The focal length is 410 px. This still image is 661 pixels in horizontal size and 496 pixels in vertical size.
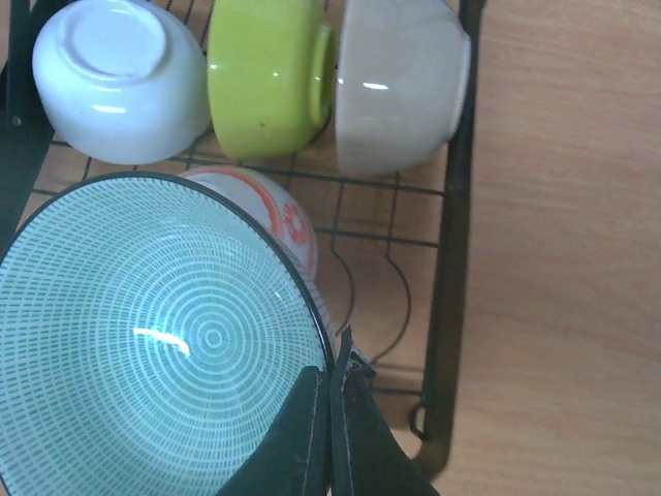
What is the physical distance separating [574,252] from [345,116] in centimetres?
18.9

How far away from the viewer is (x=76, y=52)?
0.230 metres

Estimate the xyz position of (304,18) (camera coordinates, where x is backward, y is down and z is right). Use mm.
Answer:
(-205, -116, -12)

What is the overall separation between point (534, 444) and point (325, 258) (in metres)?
0.171

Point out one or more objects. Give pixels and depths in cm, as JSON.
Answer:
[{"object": "cream bowl", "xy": [400, 78], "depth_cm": 19.1}]

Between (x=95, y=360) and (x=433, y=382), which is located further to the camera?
(x=433, y=382)

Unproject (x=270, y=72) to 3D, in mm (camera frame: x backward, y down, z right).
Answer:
(-202, -86, -29)

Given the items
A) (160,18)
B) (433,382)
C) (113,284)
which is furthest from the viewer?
(160,18)

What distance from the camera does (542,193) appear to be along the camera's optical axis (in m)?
0.287

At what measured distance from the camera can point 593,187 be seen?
0.287 meters

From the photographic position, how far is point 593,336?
25.8 centimetres

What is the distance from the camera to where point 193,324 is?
0.149 metres

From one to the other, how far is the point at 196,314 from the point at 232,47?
0.430 ft

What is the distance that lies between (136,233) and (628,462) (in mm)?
293

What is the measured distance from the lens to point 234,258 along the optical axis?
0.133 meters

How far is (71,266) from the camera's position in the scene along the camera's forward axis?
5.08 inches

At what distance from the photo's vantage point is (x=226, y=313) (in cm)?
14.4

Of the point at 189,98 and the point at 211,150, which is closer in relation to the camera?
the point at 189,98
